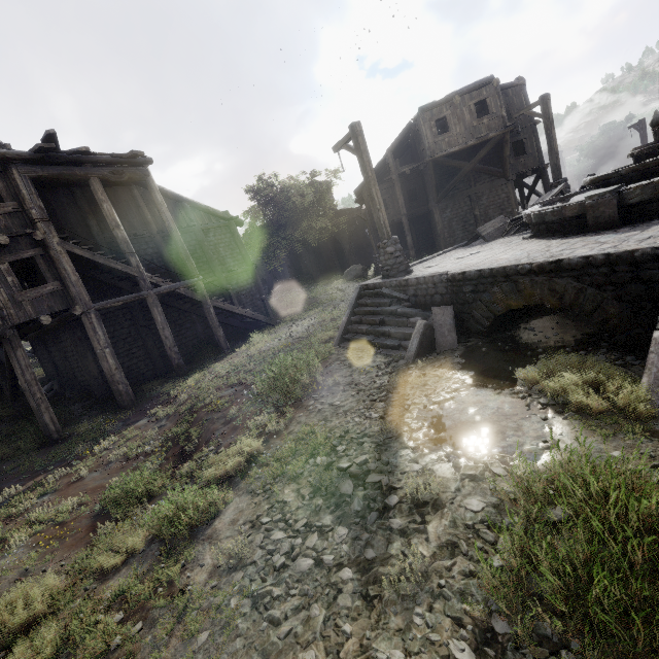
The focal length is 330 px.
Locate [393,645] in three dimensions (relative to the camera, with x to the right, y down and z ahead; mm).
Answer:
(494, 2424, 2531)

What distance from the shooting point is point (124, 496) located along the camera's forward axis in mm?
6715

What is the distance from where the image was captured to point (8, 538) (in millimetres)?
6434

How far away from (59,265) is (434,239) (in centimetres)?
2537

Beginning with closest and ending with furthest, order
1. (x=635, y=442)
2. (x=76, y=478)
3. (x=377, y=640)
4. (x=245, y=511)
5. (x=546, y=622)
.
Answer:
1. (x=546, y=622)
2. (x=377, y=640)
3. (x=635, y=442)
4. (x=245, y=511)
5. (x=76, y=478)

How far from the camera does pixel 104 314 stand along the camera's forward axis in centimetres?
1438

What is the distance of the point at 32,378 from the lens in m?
10.7

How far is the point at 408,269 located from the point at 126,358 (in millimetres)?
12782

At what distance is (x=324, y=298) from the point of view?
71.5ft

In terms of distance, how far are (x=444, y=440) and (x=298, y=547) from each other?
236cm

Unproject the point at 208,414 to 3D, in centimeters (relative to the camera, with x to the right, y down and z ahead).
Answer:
(-327, 230, 891)

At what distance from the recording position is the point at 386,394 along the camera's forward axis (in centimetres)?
647

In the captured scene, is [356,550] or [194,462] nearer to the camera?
[356,550]

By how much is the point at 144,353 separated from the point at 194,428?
836 centimetres

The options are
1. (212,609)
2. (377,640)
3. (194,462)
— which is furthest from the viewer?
(194,462)

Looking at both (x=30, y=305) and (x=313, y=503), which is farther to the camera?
(x=30, y=305)

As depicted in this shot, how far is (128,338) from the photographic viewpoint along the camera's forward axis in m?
15.0

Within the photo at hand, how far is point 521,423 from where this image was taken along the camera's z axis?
4449 millimetres

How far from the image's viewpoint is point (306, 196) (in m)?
27.7

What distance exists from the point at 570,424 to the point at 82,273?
16899 mm

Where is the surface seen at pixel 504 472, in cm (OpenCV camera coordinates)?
(199, 163, 376)

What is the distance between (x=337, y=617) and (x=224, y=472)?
300 centimetres

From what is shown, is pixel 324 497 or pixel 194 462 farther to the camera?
pixel 194 462
